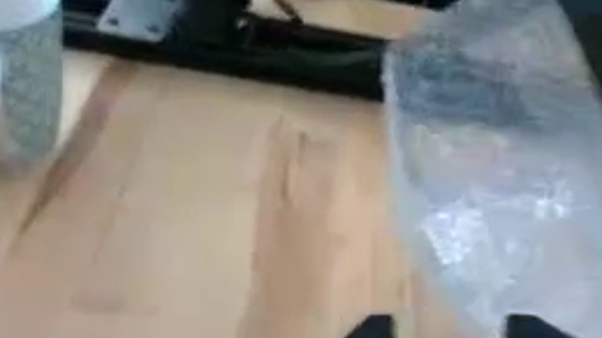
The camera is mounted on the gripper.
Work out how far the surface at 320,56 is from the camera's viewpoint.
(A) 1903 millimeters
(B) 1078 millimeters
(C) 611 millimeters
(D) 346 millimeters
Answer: C
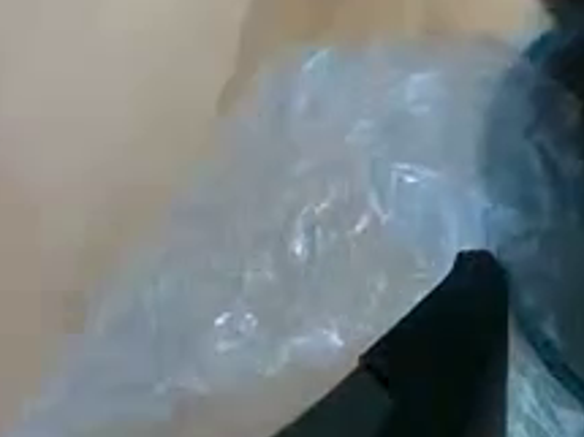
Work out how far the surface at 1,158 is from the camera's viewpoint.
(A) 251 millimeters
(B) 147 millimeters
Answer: A
